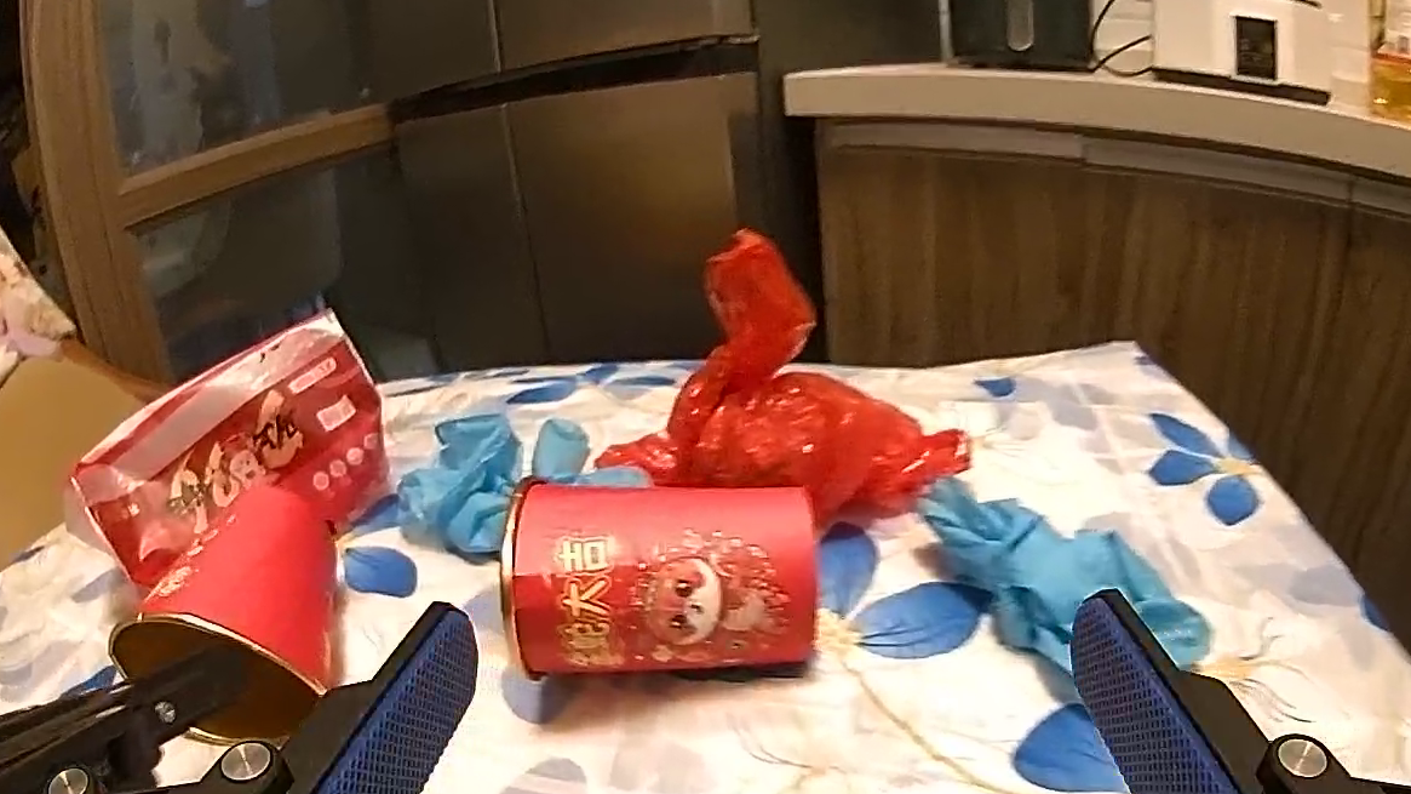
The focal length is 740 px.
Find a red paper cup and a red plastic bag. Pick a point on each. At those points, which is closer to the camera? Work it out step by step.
Red paper cup: at (612, 581), depth ≈ 18.0 cm
Red plastic bag: at (746, 422), depth ≈ 26.1 cm
Compare the depths: 18.0 < 26.1
Closer to the camera: red paper cup
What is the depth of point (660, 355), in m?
0.931
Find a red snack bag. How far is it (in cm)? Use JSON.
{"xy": [288, 411], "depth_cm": 27.0}
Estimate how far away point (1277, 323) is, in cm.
63.0
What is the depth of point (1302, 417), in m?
0.647
